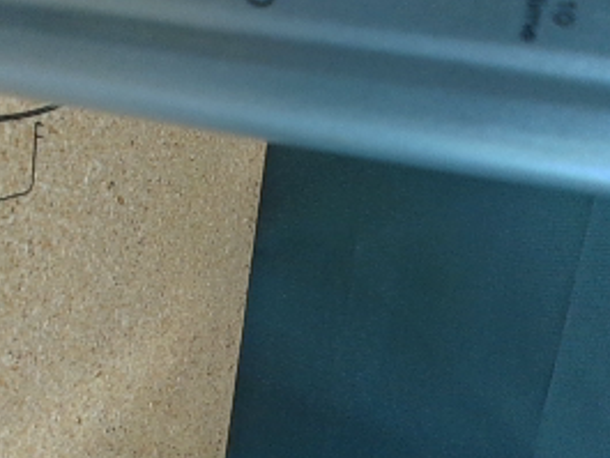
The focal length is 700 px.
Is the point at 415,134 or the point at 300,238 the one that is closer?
the point at 415,134

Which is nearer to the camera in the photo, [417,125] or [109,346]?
[417,125]

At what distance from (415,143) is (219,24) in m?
0.020

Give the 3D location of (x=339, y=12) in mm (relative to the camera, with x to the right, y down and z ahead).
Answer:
(3, -19, 60)

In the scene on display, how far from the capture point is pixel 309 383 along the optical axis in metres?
0.463

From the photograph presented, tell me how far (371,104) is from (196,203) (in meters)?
0.296

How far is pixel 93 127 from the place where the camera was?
251mm

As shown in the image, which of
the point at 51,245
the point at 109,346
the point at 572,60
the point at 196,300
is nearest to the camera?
the point at 572,60

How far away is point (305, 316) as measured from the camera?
0.455 metres

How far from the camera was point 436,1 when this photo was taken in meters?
0.059

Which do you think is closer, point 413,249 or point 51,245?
point 51,245

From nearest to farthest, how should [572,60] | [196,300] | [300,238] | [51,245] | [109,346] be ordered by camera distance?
1. [572,60]
2. [51,245]
3. [109,346]
4. [196,300]
5. [300,238]

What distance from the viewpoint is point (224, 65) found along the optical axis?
63mm

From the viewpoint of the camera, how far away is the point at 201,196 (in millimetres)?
357

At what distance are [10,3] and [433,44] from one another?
3.9 cm

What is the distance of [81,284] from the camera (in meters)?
0.265

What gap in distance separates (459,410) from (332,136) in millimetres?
401

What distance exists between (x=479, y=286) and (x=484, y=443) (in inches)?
3.90

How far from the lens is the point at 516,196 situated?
1.309 ft

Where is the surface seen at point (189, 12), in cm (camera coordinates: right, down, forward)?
(-1.0, -1.9, 6.3)

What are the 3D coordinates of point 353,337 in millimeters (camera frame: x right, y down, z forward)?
(31, 68, 447)

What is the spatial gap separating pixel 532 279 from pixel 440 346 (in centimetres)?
6.9

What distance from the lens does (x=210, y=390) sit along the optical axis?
43.1 centimetres
